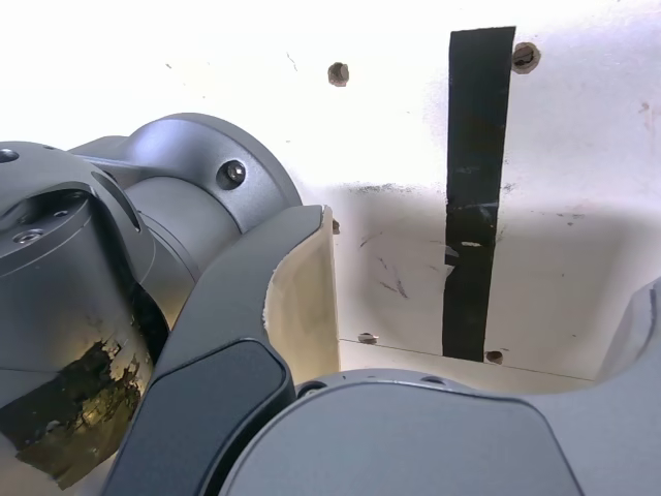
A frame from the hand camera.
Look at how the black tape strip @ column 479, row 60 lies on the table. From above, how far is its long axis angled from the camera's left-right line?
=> 83°
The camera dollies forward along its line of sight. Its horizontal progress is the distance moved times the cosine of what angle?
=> 53°
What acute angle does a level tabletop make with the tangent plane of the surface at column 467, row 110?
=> 0°
